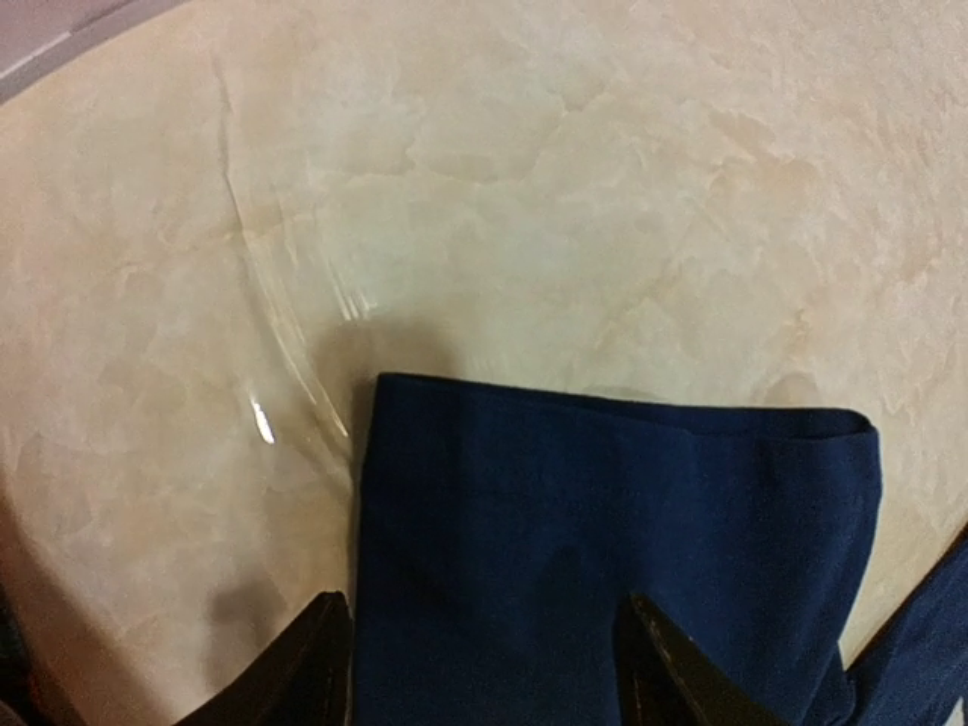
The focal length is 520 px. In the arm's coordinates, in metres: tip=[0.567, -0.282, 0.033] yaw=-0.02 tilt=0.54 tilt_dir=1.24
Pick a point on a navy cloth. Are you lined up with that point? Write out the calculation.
Navy cloth: at (519, 507)
Going straight down, the gripper lands at: (459, 572)
Gap right in the image ≈ 0.016 m
Gap up in the image ≈ 0.017 m
Image right, in the arm's axes = (cos(yaw), sin(yaw)) = (cos(-0.02), sin(-0.02)) = (1.000, -0.020)
Image up, in the arm's axes = (-sin(yaw), cos(yaw)) = (0.020, 1.000)
Move = gap right × image right + gap up × image up = 0.016 × (1.000, -0.020) + 0.017 × (0.020, 1.000) = (0.016, 0.017) m
New position = tip + move = (0.567, -0.282) + (0.016, 0.017) = (0.583, -0.265) m
Length of the move = √(0.016² + 0.017²) = 0.023 m
Lined up (within 0.02 m)? 0.023 ≥ 0.02, so no
